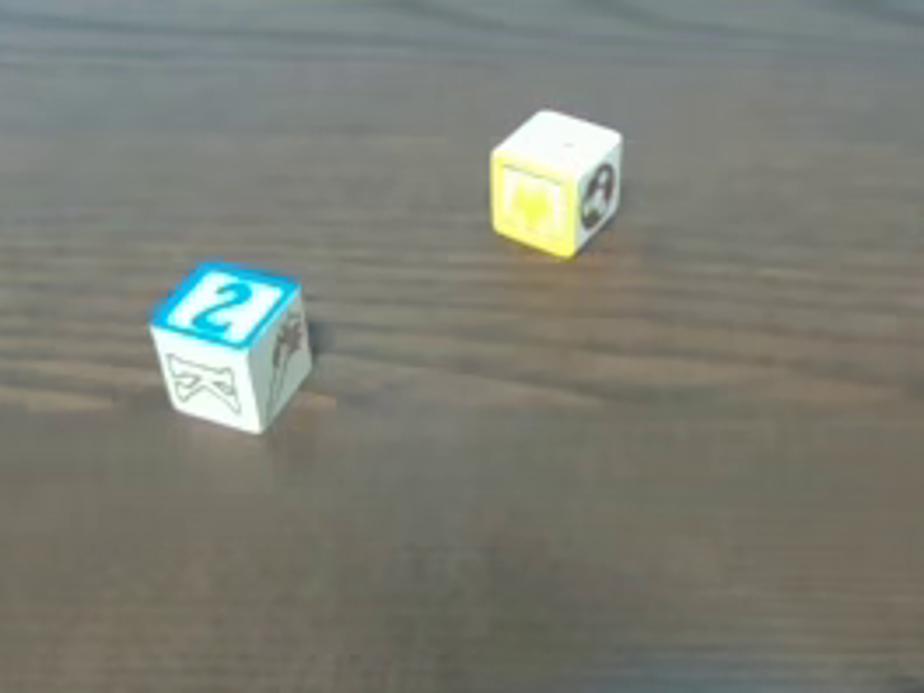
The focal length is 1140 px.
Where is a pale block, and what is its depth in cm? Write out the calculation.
Location: (229, 323)
Opposite edges: (152, 331), (310, 363)
Apparent size = √((310 − 152)² + (363 − 331)²) = 161 px
Actual size ≈ 4.3 cm
Depth = focal length × actual size / apparent size = 1140 × 4.3 / 161 = 30.4 cm
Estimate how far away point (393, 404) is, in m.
0.315
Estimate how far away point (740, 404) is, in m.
0.316
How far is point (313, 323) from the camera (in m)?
0.338
